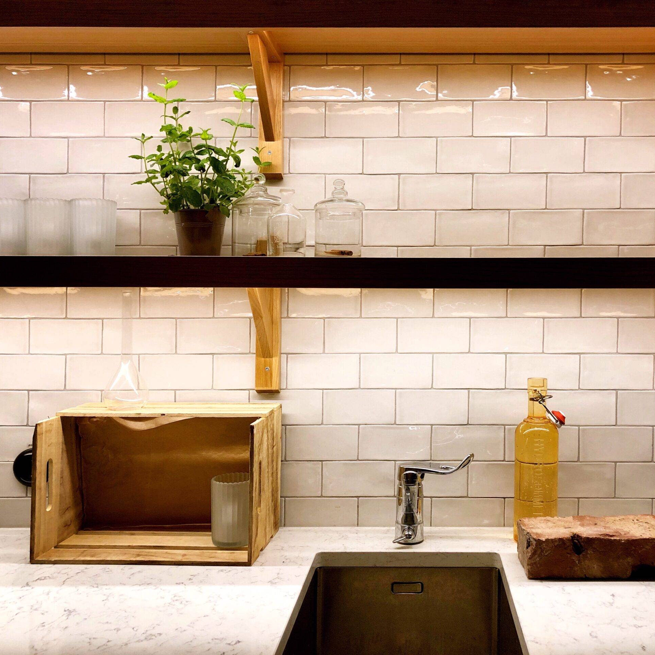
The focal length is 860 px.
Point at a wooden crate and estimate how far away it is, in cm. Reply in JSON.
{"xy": [151, 481], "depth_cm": 168.0}
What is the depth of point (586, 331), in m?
1.683
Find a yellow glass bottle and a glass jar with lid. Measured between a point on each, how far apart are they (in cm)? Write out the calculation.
Yellow glass bottle: at (536, 461), depth ≈ 160.4 cm
Glass jar with lid: at (253, 219), depth ≈ 152.0 cm
Offset across the image ≈ 67.5 cm
Depth offset = 160.4 - 152.0 = 8.4 cm
Total distance = √(offset across the image² + depth offset²) = √(67.5² + 8.4²) = 68.0 cm
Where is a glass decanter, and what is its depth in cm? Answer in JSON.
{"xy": [127, 367], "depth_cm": 165.9}
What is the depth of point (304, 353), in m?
1.690
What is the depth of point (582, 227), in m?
1.670
